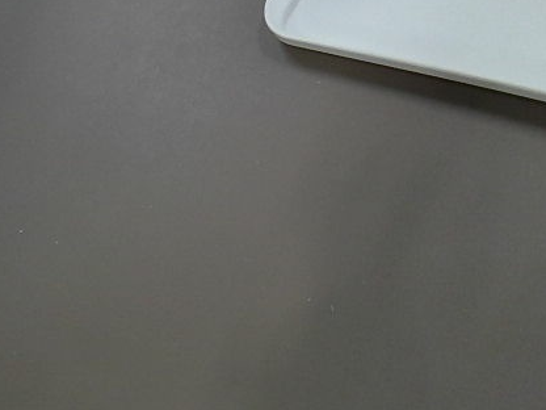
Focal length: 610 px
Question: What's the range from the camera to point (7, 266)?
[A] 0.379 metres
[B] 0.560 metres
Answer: [A]

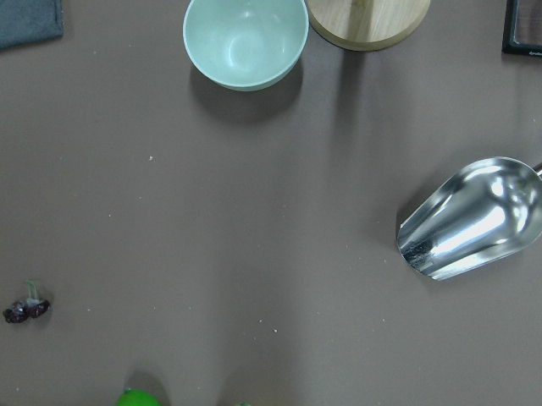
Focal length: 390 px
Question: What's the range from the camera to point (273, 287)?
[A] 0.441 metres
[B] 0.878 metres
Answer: [A]

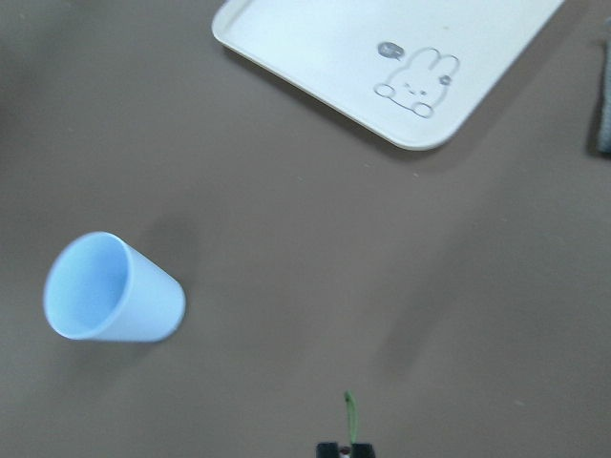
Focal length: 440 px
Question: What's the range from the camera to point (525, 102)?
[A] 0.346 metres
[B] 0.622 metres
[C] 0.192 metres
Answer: [A]

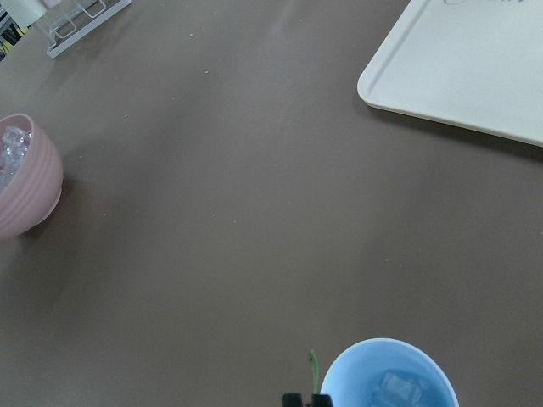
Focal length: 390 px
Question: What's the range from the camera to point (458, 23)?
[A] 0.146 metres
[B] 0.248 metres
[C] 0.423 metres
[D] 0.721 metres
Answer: [C]

